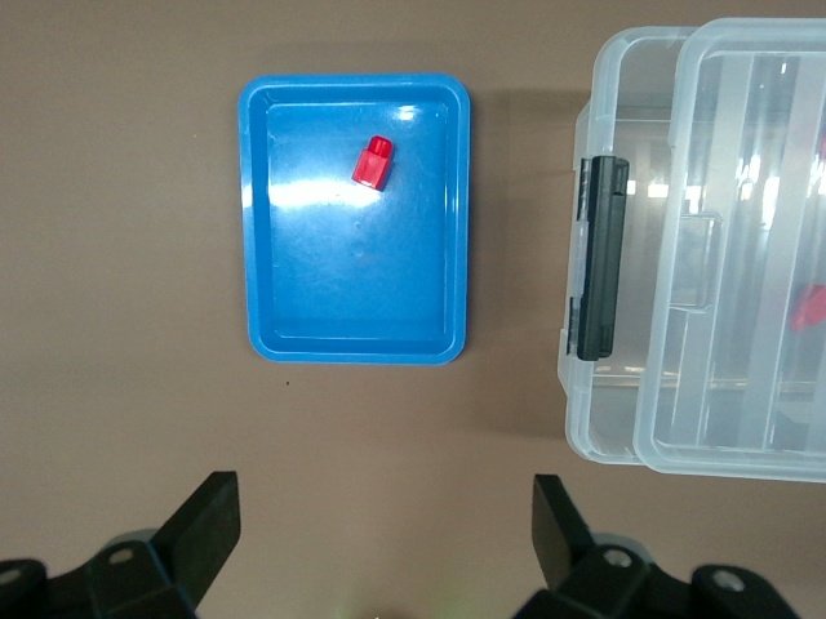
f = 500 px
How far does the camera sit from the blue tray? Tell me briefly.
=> Around 61.8 cm.
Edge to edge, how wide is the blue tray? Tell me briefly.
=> 26.3 cm
